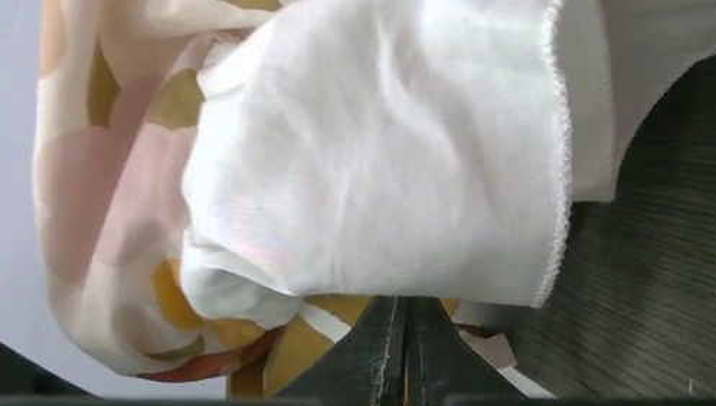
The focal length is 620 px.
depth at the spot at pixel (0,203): 61.1 cm
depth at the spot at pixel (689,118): 18.4 cm
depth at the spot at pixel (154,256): 15.3 cm
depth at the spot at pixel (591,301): 21.1 cm
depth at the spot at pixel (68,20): 13.9 cm
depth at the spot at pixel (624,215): 20.4 cm
